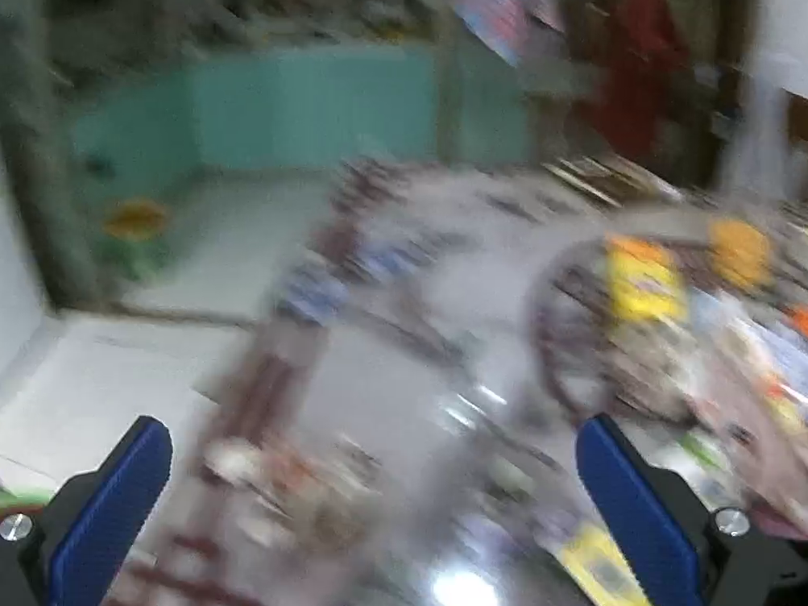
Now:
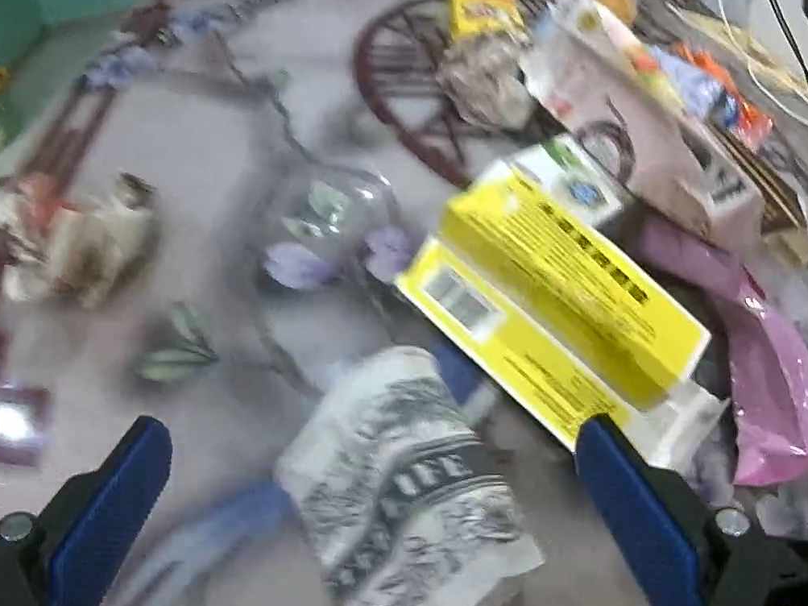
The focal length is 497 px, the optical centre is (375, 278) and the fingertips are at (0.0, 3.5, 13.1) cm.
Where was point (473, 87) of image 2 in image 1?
[635, 378]
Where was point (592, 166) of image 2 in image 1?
[726, 465]
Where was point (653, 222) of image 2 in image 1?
[768, 514]
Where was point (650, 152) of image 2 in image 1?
[771, 461]
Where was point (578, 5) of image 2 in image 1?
[726, 323]
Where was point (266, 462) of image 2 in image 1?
out of view
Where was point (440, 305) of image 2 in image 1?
[593, 579]
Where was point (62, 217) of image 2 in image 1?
[305, 483]
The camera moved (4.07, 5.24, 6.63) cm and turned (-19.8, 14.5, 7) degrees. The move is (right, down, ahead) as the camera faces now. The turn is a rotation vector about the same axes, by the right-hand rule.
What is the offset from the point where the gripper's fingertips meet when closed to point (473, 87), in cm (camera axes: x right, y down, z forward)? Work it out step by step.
Same point in image 1: (635, 378)
Lens distortion: too large to triangulate
Depth ~ 27.6 cm
Right of the camera ~ 5.8 cm
Down from the camera ~ -11.4 cm
From the fingertips = (right, down, depth) - fingertips = (5.8, -11.4, 27.6) - (0.0, 3.5, 13.1) = (5.8, -14.9, 14.5) cm
Between the fingers? no
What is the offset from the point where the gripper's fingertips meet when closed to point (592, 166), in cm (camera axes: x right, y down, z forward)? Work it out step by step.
Same point in image 1: (726, 465)
Lens distortion: too large to triangulate
Depth ~ 22.2 cm
Right of the camera ~ 10.6 cm
Down from the camera ~ -5.5 cm
From the fingertips = (right, down, depth) - fingertips = (10.6, -5.5, 22.2) - (0.0, 3.5, 13.1) = (10.6, -9.0, 9.1) cm
Between the fingers? no
